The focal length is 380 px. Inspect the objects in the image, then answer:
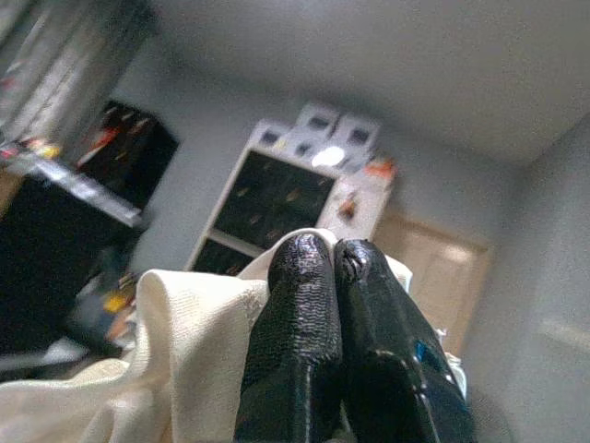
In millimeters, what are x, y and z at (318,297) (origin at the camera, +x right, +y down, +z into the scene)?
(4, 14, 67)

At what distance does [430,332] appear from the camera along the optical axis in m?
0.066

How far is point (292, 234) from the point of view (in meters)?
0.085

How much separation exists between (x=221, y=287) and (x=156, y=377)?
2.7 centimetres

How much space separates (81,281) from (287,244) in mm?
966

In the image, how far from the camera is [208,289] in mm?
90

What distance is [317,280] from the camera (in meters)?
0.071

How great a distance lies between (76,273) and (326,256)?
94.7 centimetres

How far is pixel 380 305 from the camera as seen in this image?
0.067m

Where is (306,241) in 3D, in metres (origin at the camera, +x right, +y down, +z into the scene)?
(0.002, 0.004, 0.083)

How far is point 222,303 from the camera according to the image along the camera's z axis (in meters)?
0.088

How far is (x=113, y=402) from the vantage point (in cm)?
9.1

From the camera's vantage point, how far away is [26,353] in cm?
81.8

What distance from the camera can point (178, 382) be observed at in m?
0.079

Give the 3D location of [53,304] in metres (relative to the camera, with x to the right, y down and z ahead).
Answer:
(-0.546, 0.187, 0.841)
